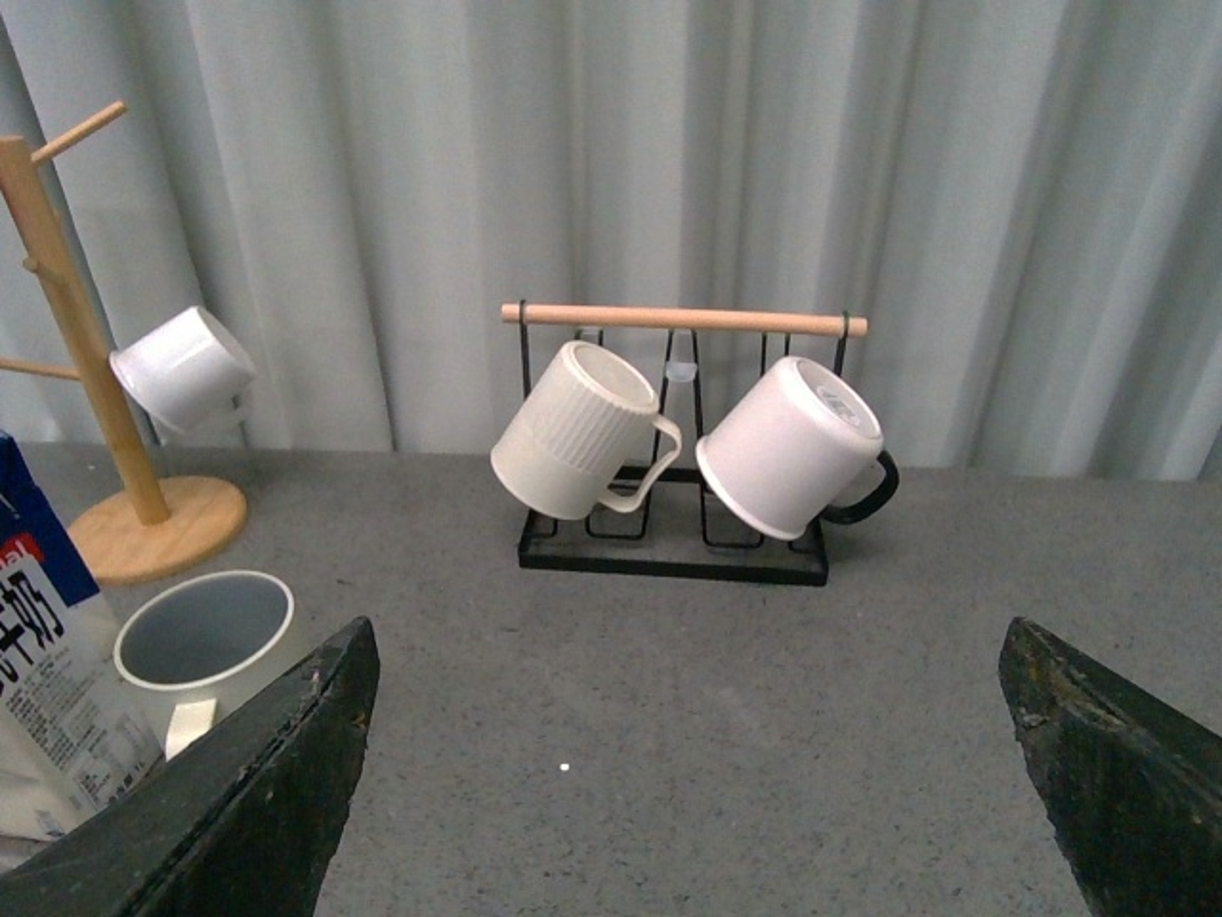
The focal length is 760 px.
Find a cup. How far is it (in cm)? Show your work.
Position in the image: (592, 409)
Edge pixels: (544, 512), (638, 373)
Apparent span = sqrt((638 - 544)^2 + (512 - 373)^2) = 168 px
True span ≈ 11.3 cm
Distance from the camera = focal length * true span / apparent span = 760 * 11.3 / 168 = 51.1 cm
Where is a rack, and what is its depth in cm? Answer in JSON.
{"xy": [646, 543], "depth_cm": 58.3}
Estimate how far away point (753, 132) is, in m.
0.588
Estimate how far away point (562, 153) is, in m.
0.583
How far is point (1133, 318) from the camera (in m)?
0.611
